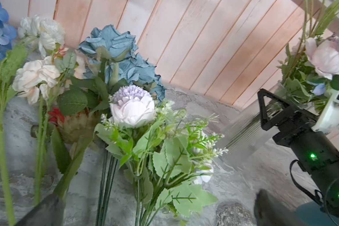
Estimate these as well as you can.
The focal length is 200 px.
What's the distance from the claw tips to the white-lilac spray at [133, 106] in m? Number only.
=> 0.143
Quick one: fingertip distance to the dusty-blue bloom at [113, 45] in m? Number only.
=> 0.248
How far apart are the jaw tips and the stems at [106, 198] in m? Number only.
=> 0.188
